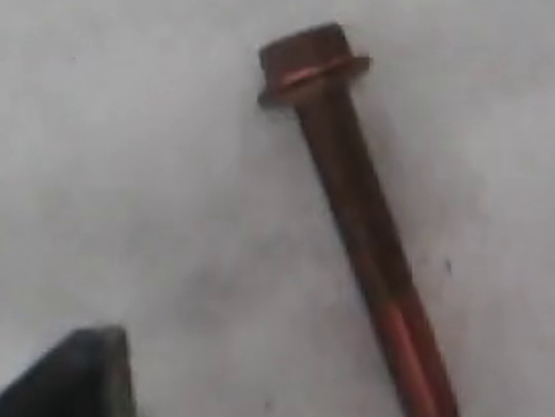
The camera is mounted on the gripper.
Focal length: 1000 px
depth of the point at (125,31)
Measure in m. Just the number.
0.167
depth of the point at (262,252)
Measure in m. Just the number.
0.174
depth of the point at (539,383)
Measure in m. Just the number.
0.189
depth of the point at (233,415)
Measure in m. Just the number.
0.173
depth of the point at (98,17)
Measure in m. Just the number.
0.165
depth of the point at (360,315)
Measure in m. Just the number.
0.179
